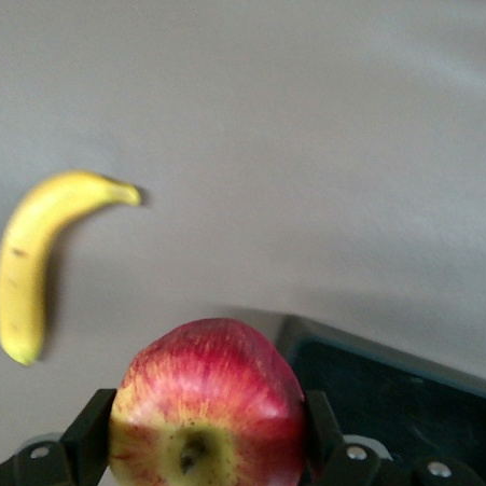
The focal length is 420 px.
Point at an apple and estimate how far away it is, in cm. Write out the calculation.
Location: (207, 425)
Endpoints: (110, 417), (304, 417)
Size in the image = 304 - 110 = 194 px
Real size: about 6.3 cm
Depth = focal length * real size / size in the image = 420 * 6.3 / 194 = 13.6 cm
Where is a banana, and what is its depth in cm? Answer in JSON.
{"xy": [71, 194], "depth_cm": 34.9}
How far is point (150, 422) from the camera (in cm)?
12.7
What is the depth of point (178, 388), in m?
0.127
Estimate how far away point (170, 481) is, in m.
0.127
